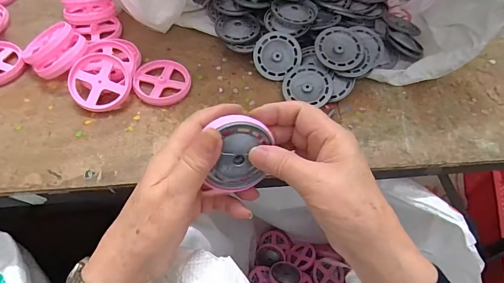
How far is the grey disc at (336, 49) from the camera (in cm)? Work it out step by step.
Opposite edges: (314, 48), (363, 48)
Physical size ≈ 5.9 cm
Apparent size = 363 − 314 = 49 px
Focal length ≈ 340 px
Distance = focal length × physical size ÷ apparent size = 340 × 5.9 ÷ 49 = 40.9 cm
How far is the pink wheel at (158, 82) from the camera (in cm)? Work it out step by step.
Opposite edges: (132, 82), (191, 82)
Physical size ≈ 7.0 cm
Apparent size = 191 − 132 = 59 px
Distance = focal length × physical size ÷ apparent size = 340 × 7.0 ÷ 59 = 40.3 cm
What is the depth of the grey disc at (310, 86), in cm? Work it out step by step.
Opposite edges: (281, 86), (332, 86)
Physical size ≈ 6.1 cm
Apparent size = 332 − 281 = 51 px
Distance = focal length × physical size ÷ apparent size = 340 × 6.1 ÷ 51 = 40.7 cm
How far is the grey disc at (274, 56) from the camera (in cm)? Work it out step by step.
Opposite edges: (277, 31), (277, 81)
Physical size ≈ 6.1 cm
Apparent size = 81 − 31 = 50 px
Distance = focal length × physical size ÷ apparent size = 340 × 6.1 ÷ 50 = 41.5 cm
